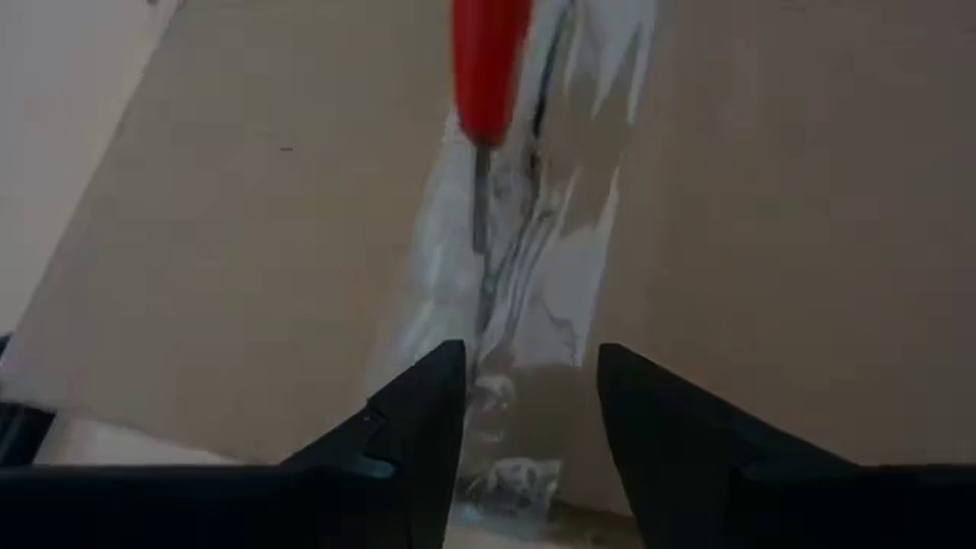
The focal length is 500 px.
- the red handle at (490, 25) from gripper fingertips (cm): 7
